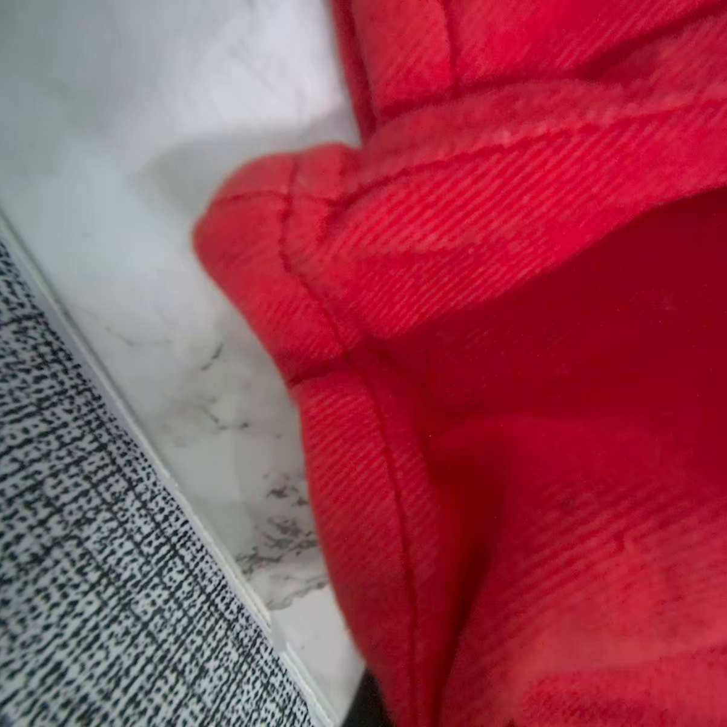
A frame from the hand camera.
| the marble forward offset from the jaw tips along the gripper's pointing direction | 1.0 in |
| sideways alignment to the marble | 2.3 in left |
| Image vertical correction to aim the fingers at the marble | Up |
